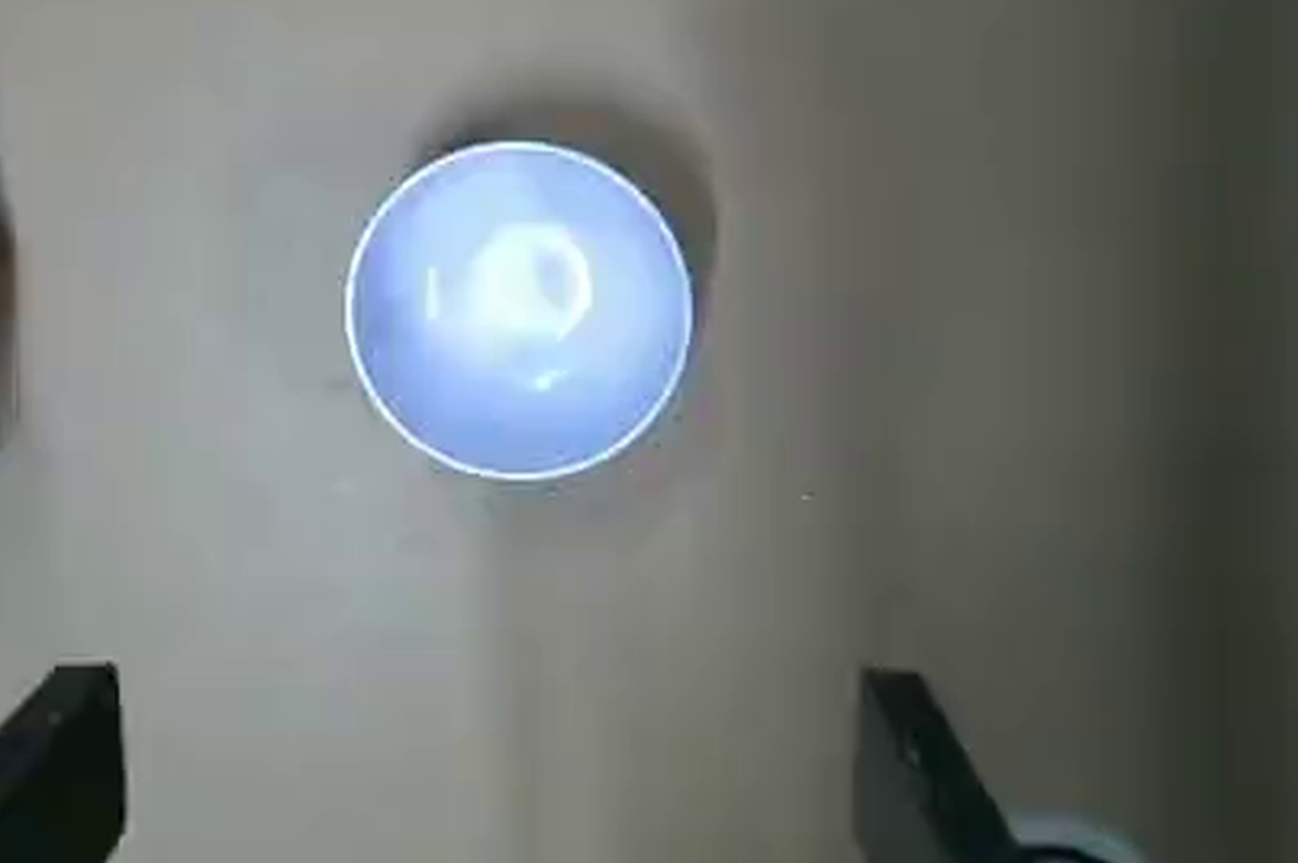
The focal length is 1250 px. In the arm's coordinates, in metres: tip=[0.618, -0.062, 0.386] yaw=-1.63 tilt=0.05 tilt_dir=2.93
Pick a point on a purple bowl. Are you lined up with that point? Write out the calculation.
Purple bowl: pixel (516, 313)
Spot straight below the gripper: (564, 251)
Offset right in the image ≈ -0.020 m
Offset up in the image ≈ -0.027 m
Image right, in the arm's axes = (cos(yaw), sin(yaw)) = (cos(-1.63), sin(-1.63)) = (-0.059, -0.998)
Image up, in the arm's axes = (-sin(yaw), cos(yaw)) = (0.998, -0.059)
Move = offset right * image right + offset up * image up = -0.020 * (-0.059, -0.998) + (-0.027) * (0.998, -0.059) = (-0.026, 0.022) m
New position = tip + move = (0.618, -0.062) + (-0.026, 0.022) = (0.592, -0.040) m
Length of the move = sqrt((-0.026)^2 + 0.022^2) = 0.034 m
Lined up (within 0.02 m)? 0.034 >= 0.02, so no
